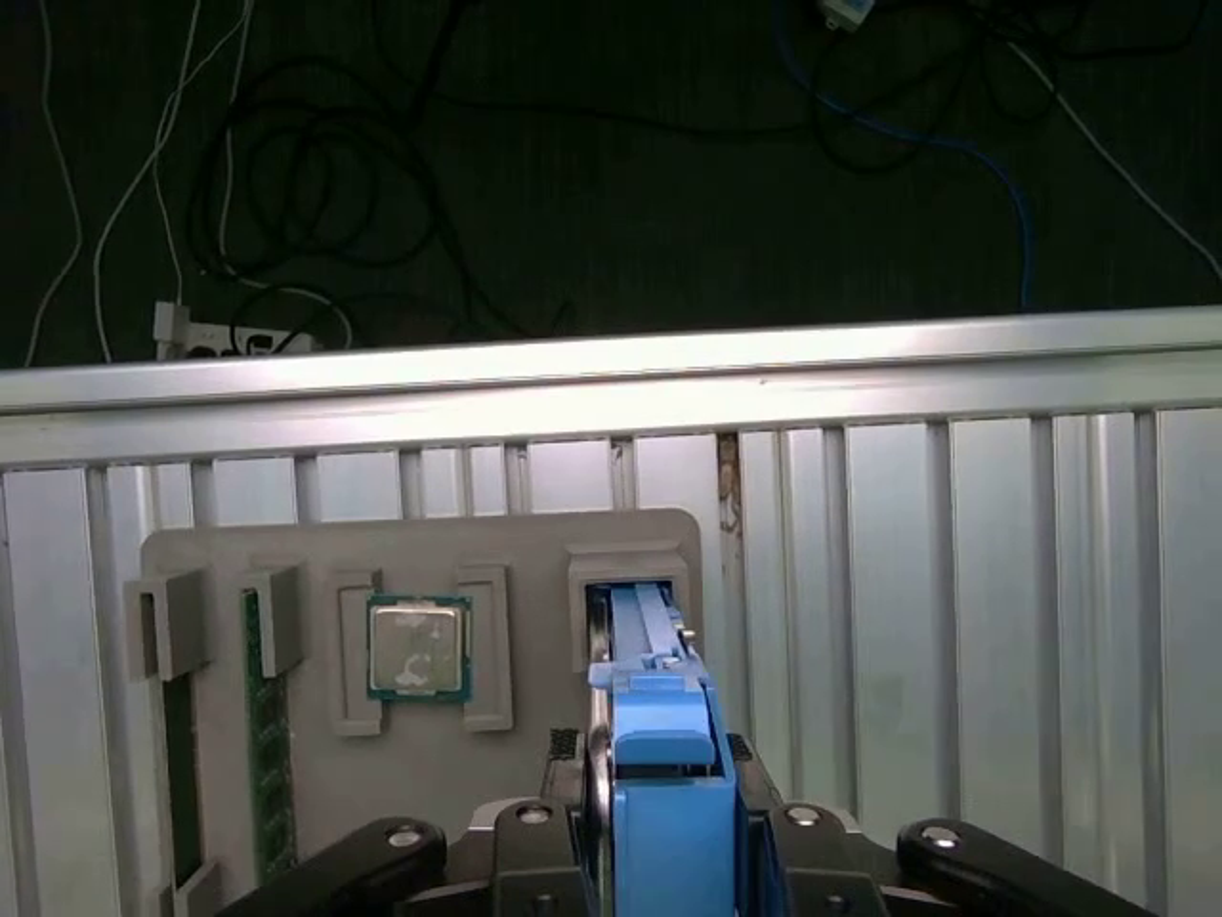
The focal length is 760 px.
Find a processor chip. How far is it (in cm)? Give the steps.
Pixel: (417, 648)
Opposite edges: (367, 647), (470, 647)
Apparent size = 470 − 367 = 103 px
Actual size ≈ 3.7 cm
Depth = focal length × actual size ÷ apparent size = 760 × 3.7 ÷ 103 = 27.3 cm
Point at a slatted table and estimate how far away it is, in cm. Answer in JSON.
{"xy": [917, 572], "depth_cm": 28.9}
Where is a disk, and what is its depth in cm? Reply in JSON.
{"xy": [655, 719], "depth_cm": 13.3}
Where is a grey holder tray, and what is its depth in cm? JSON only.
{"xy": [518, 543], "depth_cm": 27.8}
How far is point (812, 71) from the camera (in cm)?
110.3
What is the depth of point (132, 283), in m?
1.12
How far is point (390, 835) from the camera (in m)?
0.10
